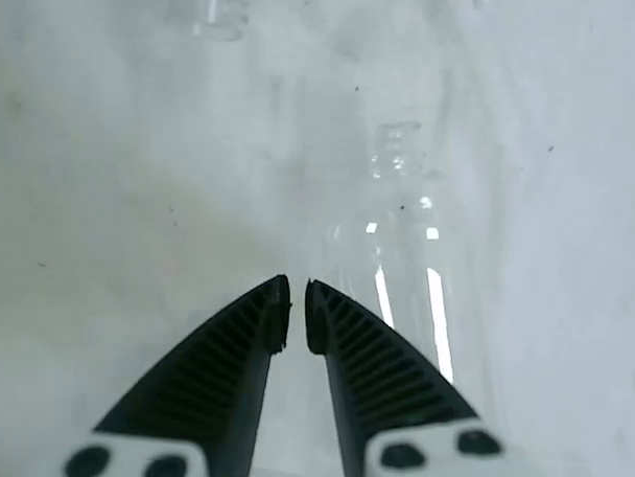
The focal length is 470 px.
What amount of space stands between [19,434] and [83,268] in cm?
5.6

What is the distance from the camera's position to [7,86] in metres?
0.14

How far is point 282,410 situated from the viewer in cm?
16.0

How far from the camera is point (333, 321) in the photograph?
116 mm

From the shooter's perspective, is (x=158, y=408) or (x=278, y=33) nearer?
(x=158, y=408)

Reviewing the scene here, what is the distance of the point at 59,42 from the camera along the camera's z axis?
0.14 m

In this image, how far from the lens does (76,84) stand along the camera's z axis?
0.469ft

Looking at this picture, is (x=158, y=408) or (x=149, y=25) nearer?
(x=158, y=408)

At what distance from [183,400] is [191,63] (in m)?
0.10

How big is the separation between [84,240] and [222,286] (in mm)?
44

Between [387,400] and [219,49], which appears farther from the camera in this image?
[219,49]

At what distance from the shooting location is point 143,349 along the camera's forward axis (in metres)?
0.15

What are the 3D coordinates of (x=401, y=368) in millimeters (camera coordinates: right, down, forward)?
(18, 27, 99)

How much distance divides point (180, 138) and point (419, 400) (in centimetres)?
10.6

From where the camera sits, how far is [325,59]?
15.4 centimetres

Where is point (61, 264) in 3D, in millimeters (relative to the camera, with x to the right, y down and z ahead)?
(-79, 8, 148)

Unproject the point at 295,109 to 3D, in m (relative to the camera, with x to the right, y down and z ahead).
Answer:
(-0.007, -0.042, 0.154)

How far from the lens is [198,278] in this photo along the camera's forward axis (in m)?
0.15

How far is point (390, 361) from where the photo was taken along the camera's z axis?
0.332ft

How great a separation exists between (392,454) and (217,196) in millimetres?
102

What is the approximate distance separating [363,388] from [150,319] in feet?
0.29
